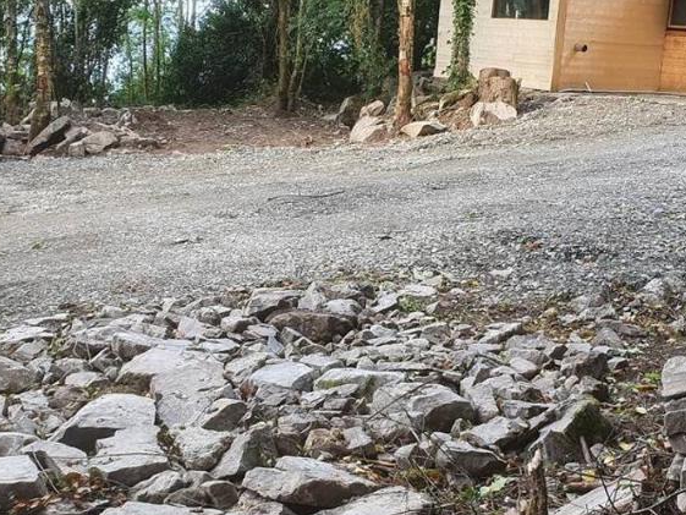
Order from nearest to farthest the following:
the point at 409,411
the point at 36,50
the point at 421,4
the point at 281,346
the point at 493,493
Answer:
1. the point at 493,493
2. the point at 409,411
3. the point at 281,346
4. the point at 36,50
5. the point at 421,4

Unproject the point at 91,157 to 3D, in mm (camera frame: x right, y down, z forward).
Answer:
(-4118, -1645, 15516)

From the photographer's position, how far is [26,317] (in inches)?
225

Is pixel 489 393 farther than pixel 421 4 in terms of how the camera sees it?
No

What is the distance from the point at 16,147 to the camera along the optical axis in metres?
16.2

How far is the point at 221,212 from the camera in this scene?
8.93m

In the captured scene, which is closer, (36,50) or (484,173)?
(484,173)

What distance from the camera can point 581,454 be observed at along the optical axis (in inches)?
127

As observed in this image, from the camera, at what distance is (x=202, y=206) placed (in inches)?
371

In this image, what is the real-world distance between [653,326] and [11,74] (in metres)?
16.8

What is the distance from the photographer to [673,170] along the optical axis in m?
10.2

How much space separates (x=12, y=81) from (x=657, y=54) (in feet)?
42.9

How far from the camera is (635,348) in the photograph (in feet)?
14.6

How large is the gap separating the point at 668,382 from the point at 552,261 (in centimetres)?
338

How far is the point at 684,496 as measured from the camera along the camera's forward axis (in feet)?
7.82

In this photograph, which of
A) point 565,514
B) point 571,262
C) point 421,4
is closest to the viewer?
point 565,514

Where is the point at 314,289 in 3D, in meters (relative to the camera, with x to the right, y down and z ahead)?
(-0.17, 0.19, 5.78)

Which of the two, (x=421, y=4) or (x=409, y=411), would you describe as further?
(x=421, y=4)

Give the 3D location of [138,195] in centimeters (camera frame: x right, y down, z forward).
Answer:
(-233, -72, 1086)

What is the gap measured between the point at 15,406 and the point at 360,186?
620 centimetres

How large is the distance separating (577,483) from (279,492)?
0.95 metres

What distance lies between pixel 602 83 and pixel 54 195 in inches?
461

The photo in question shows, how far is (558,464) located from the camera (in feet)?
10.4
